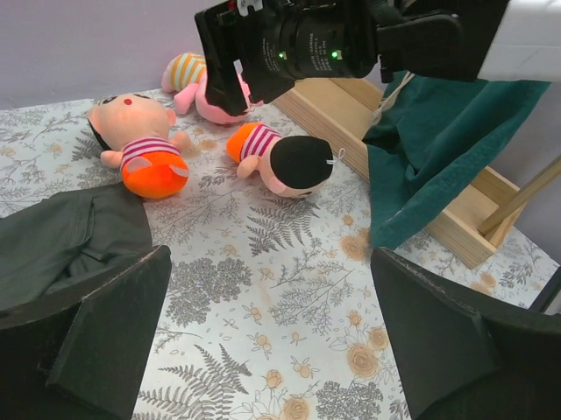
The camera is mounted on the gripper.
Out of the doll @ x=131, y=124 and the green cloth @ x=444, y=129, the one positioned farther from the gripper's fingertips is the green cloth.
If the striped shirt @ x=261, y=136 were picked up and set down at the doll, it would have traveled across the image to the left.
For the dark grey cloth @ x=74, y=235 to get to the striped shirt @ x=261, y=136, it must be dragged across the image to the right.
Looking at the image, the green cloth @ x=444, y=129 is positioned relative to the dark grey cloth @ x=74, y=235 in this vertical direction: up.
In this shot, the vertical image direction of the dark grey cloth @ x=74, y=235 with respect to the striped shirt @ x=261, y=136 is down.
